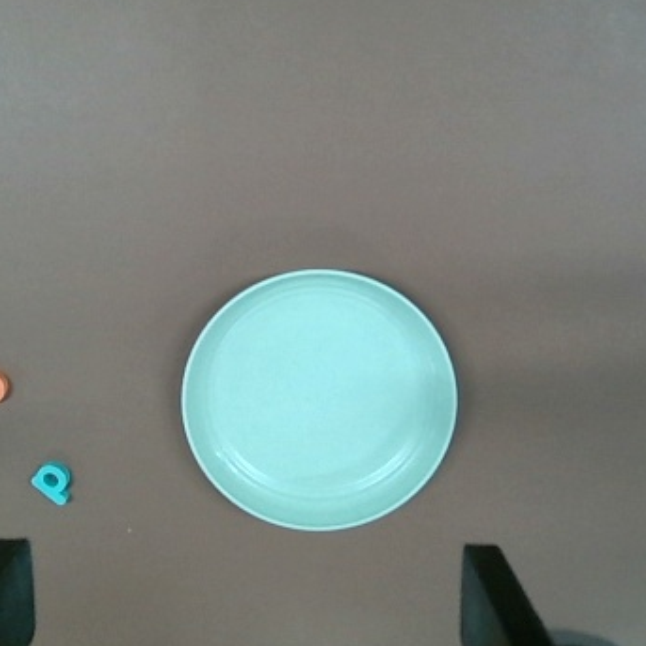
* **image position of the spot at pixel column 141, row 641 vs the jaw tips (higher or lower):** lower
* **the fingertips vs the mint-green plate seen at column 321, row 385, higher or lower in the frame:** lower
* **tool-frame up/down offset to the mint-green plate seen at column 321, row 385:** 5.2 centimeters down
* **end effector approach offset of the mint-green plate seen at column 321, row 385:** 37.8 centimeters
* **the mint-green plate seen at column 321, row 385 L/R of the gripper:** right
